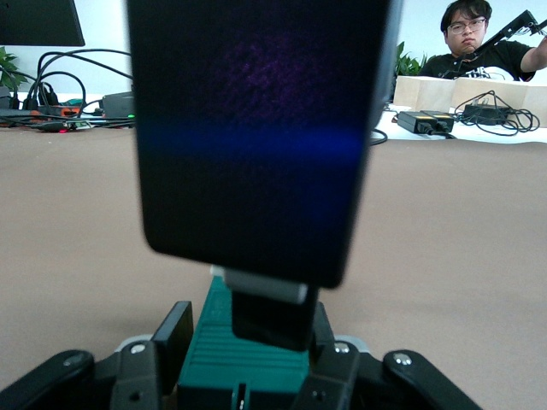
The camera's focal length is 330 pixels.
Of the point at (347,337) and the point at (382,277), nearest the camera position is the point at (347,337).
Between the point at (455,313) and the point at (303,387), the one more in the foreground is the point at (303,387).
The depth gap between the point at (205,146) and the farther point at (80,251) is 164 mm.
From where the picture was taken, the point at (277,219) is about 67 mm away.
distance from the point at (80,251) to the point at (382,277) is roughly 205 mm
